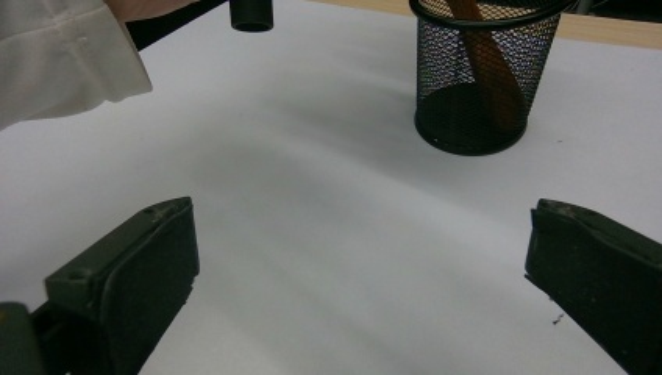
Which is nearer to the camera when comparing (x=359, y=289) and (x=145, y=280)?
(x=145, y=280)

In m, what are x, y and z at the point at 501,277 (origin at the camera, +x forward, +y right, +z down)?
(0.185, 0.094, 0.050)

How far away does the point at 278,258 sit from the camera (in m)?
0.217

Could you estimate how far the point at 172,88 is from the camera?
1.253 ft

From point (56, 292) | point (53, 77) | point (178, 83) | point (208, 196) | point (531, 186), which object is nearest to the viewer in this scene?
point (56, 292)

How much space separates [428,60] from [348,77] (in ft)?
0.430

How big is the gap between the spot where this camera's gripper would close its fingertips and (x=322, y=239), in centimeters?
11.3

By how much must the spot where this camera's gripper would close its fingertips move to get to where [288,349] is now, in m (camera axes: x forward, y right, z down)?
(0.068, -0.031, 0.080)

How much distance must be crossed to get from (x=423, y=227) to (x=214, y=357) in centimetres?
14.3

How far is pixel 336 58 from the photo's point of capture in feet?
1.192

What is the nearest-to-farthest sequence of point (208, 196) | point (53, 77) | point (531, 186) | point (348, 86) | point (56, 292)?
1. point (56, 292)
2. point (53, 77)
3. point (531, 186)
4. point (208, 196)
5. point (348, 86)

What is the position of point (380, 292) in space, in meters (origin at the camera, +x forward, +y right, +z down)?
(0.192, 0.028, 0.060)

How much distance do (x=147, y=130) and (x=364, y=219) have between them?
0.245 m

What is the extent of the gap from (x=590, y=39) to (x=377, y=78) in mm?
215

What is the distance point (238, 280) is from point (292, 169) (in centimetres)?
9.5

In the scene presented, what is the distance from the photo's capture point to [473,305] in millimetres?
179

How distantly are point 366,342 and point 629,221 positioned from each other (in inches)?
6.54

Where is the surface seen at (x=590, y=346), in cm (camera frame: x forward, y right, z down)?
(15.8, 12.2, 7.5)

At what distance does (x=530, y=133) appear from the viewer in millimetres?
249

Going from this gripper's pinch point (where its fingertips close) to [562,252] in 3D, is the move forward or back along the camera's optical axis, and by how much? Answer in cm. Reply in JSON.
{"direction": "back", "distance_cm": 3.6}

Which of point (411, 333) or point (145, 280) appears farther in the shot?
point (411, 333)

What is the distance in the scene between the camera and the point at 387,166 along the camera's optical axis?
25.2 cm

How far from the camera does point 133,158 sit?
31.1 cm

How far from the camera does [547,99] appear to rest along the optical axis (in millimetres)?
269

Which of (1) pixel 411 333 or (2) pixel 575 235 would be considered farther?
(1) pixel 411 333

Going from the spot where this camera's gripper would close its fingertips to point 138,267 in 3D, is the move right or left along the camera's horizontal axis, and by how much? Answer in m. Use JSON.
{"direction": "left", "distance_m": 0.044}

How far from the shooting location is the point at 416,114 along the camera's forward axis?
0.268m
